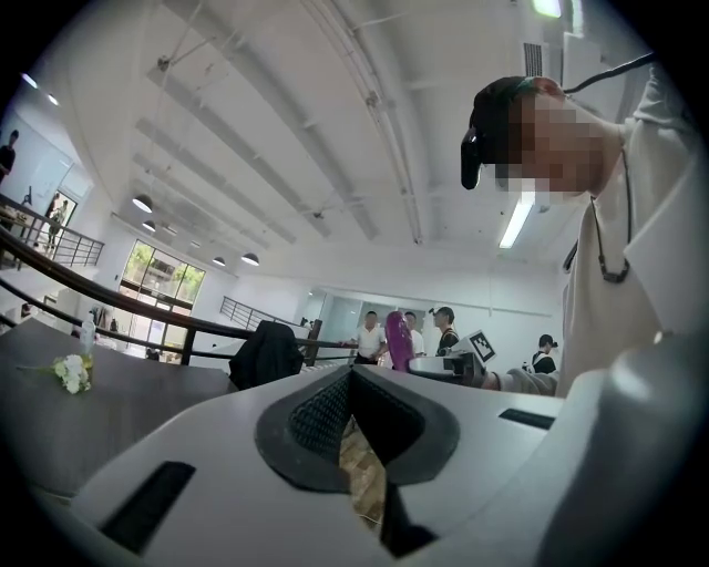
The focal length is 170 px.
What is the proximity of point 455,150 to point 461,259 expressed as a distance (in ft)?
7.075

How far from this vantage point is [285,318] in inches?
195.67

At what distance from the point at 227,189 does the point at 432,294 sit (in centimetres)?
554.3

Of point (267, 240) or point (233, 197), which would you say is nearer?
point (233, 197)

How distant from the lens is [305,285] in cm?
515.3

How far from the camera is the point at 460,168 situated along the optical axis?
1.801 meters

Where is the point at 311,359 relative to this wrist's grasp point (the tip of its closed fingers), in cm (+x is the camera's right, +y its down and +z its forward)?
(-52.1, 91.5, 187.6)

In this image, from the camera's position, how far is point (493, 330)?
241.9 centimetres

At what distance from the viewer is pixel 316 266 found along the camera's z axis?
4.929m

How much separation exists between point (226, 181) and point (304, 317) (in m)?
4.587

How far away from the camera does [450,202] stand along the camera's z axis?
237.0 centimetres

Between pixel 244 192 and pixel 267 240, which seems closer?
pixel 244 192

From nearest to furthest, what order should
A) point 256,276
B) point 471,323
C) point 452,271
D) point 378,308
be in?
point 471,323
point 452,271
point 378,308
point 256,276

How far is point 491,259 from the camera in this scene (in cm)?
279.3

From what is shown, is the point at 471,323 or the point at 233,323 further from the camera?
the point at 233,323

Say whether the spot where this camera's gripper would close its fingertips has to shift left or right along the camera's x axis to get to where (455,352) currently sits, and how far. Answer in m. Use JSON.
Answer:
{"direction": "right", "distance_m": 0.188}

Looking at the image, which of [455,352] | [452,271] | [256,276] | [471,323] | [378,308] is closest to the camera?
[455,352]

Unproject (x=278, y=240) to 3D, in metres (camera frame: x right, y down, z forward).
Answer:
(-2.564, -1.478, 5.458)

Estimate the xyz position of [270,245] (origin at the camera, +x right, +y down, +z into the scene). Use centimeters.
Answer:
(-311.2, -145.4, 595.0)

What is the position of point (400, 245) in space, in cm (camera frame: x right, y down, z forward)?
(116.6, -92.3, 391.7)

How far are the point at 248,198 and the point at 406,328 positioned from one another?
5.168 meters

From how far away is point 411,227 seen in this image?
3065 millimetres

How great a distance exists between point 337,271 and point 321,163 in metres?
2.738

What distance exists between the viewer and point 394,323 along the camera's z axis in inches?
11.45

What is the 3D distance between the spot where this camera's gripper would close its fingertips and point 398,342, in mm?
187

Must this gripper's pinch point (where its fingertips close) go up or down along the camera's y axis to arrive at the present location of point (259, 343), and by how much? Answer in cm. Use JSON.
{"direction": "down", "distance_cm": 34.8}

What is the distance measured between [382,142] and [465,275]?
2.777 m
